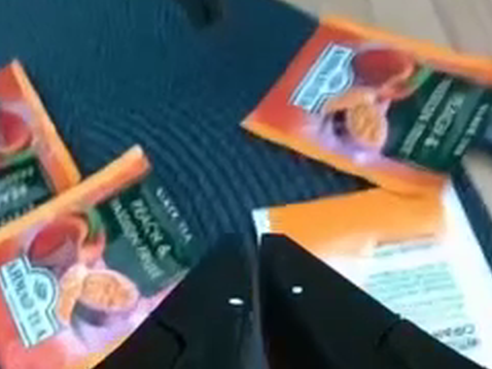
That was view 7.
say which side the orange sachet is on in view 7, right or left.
right

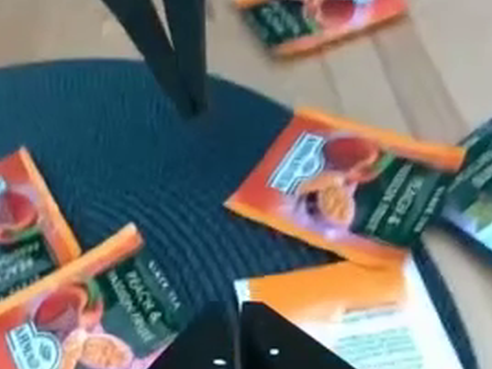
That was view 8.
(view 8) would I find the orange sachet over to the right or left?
right

